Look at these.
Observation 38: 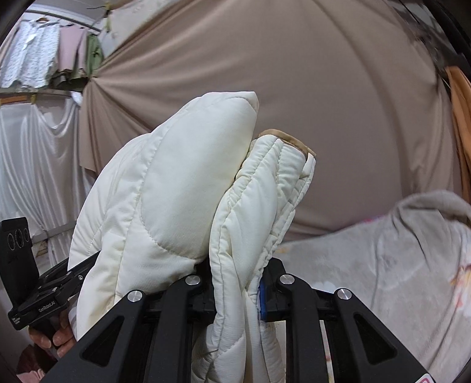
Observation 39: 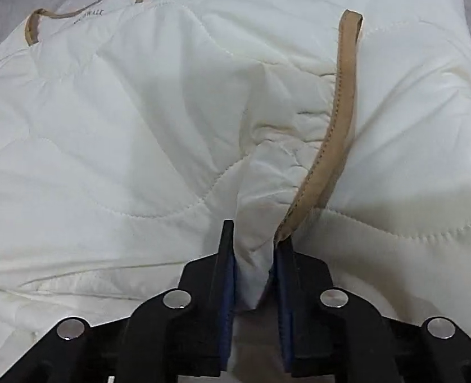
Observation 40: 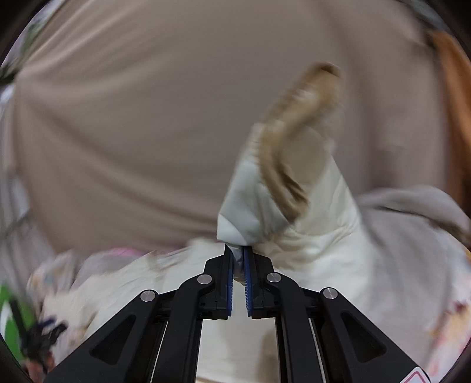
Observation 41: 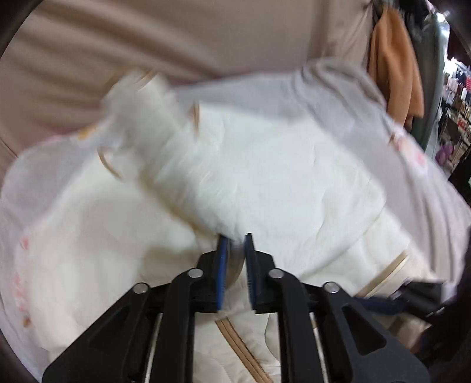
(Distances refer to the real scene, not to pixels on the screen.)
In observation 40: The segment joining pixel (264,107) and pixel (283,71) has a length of 7.5 centimetres.
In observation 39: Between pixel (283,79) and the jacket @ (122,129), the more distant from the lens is the jacket @ (122,129).
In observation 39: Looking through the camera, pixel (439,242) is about 10.0 centimetres away.
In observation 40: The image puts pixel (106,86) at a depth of 24.6 centimetres.
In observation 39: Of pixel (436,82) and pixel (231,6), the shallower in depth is pixel (436,82).
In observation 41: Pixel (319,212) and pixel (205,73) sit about 39.9 centimetres from each other.
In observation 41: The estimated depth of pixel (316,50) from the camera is 41.3 centimetres.
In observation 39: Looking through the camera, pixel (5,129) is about 17.4 centimetres away.
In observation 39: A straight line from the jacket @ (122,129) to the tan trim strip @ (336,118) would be 9.6 centimetres long.
